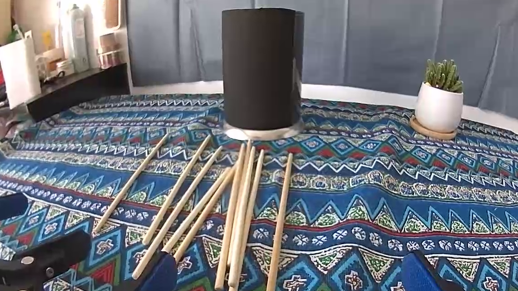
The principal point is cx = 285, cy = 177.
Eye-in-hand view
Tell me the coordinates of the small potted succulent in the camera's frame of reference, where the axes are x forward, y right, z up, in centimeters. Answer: (36.9, 23.3, 10.3)
